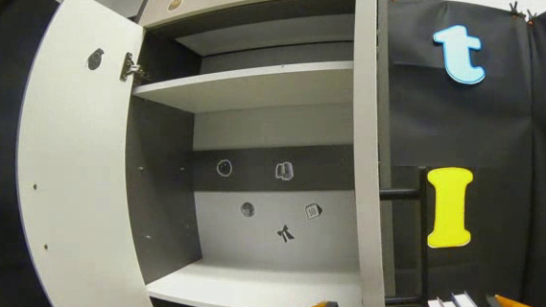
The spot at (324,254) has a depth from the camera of 74.6 cm.
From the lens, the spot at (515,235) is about 82.4 cm away.
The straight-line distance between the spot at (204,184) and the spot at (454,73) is 92.2 cm.
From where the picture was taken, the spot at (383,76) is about 40.9 cm away.
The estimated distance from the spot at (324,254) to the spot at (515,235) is 74.9 cm.
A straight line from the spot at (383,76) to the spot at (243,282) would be 55.9 cm long.
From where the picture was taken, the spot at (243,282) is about 64.3 cm away.
